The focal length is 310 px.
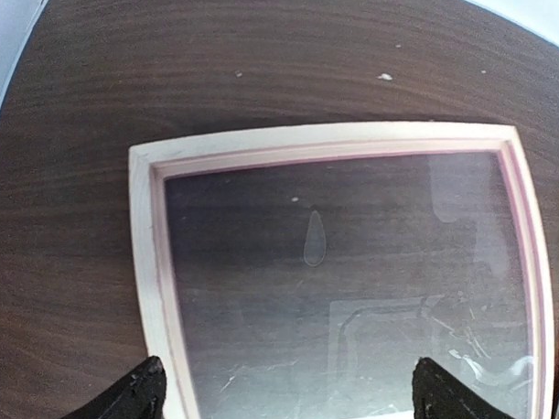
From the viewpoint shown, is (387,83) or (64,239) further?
(387,83)

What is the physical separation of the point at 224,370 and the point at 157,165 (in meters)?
0.142

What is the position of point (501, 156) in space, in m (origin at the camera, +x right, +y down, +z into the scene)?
(0.210, -0.052, 0.237)

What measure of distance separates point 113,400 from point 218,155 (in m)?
0.167

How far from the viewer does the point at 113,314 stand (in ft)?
0.588

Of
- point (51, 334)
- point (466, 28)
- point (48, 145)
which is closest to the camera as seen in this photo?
point (51, 334)

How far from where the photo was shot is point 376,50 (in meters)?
0.249

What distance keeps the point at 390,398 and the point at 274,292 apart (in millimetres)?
119

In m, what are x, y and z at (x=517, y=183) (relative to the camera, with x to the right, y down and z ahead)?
(0.219, -0.026, 0.225)

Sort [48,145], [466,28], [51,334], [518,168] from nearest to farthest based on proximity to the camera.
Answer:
[51,334] < [48,145] < [518,168] < [466,28]

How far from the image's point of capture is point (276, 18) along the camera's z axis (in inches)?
9.67

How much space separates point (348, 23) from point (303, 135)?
0.142m

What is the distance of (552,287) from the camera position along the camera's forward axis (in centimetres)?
22.0

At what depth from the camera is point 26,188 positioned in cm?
18.9

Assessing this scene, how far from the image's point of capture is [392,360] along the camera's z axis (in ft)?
0.628

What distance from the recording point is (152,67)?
22.2cm

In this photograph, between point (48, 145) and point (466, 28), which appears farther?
point (466, 28)

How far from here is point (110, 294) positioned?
0.597 ft

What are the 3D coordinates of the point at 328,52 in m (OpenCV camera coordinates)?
(0.042, -0.137, 0.242)

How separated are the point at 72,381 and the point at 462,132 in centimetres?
36.9

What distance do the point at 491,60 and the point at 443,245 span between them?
0.806 ft

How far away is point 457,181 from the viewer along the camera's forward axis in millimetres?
228
